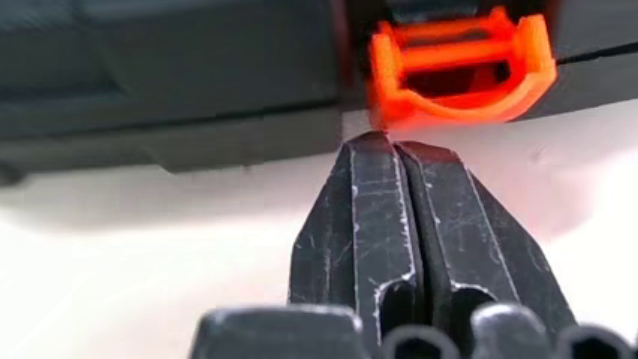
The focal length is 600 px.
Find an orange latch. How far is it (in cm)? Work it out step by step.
Location: (471, 69)
Edge pixels: (372, 76), (554, 59)
Span in the image = sqrt((554 - 372)^2 + (76 - 59)^2) = 183 px
Physical span ≈ 2.8 cm
Depth = focal length * physical span / span in the image = 600 * 2.8 / 183 = 9.2 cm
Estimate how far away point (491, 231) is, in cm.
7.0
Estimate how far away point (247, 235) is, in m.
0.126
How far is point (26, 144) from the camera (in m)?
0.112
